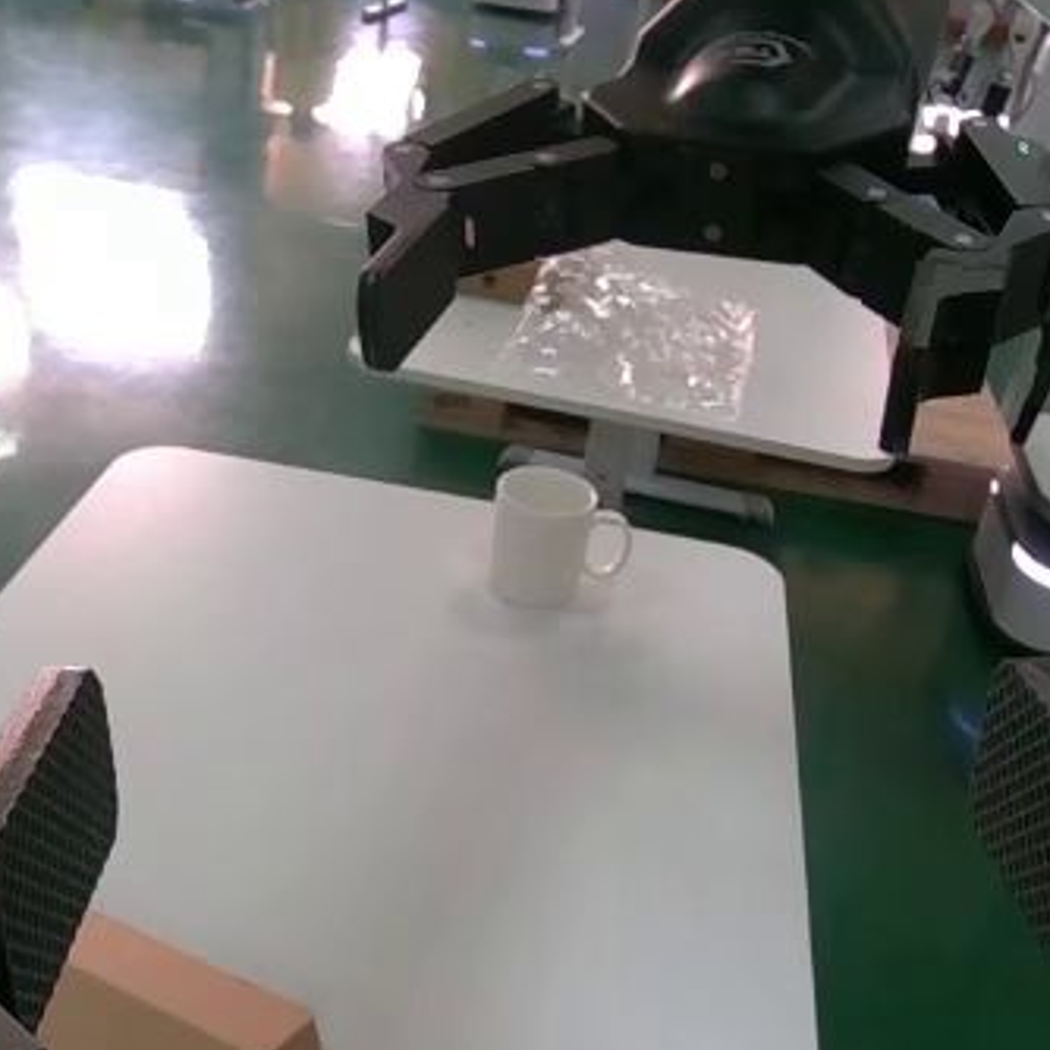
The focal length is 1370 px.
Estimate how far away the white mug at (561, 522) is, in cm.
87.2
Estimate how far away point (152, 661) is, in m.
0.82
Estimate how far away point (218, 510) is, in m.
0.95
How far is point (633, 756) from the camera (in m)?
0.78
